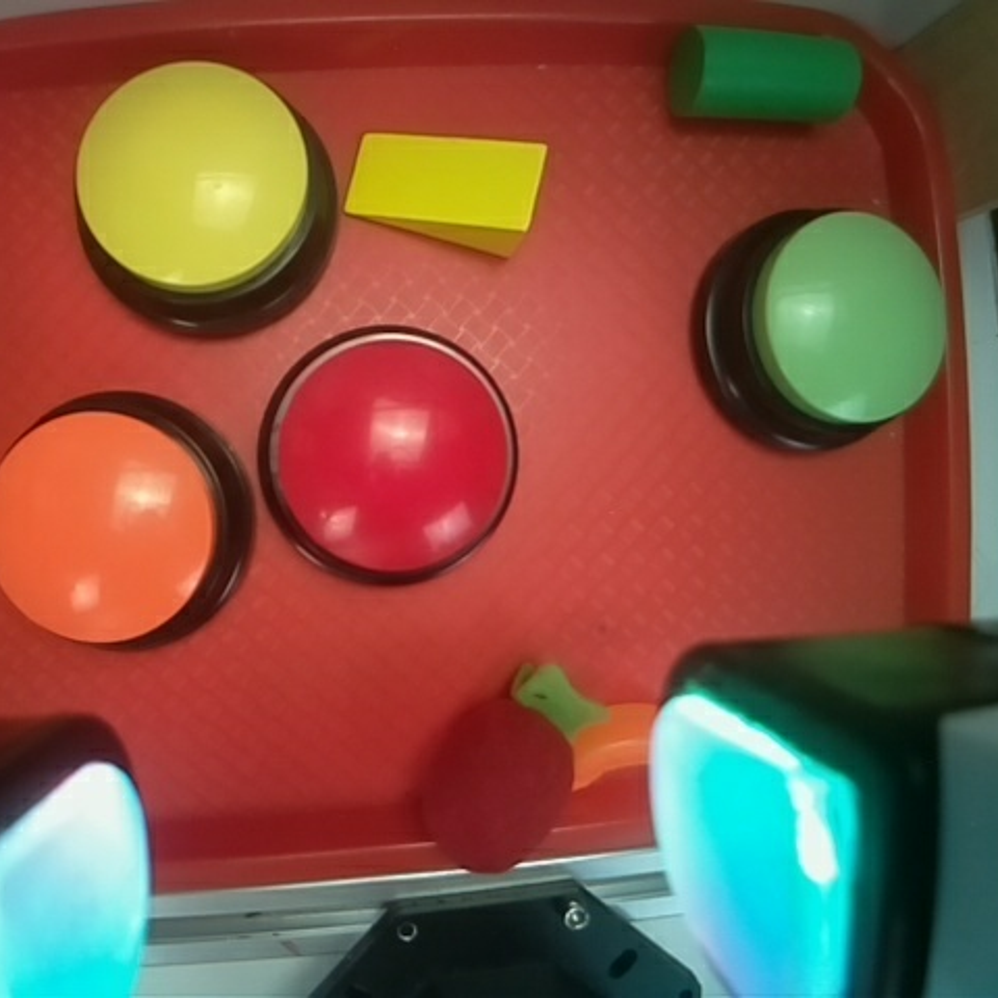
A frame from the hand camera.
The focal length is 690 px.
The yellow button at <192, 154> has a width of 6.9 cm.
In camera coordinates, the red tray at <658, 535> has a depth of 24.9 cm.
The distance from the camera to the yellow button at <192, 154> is 19.9 cm.
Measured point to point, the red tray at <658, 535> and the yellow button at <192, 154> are 20.0 cm apart.
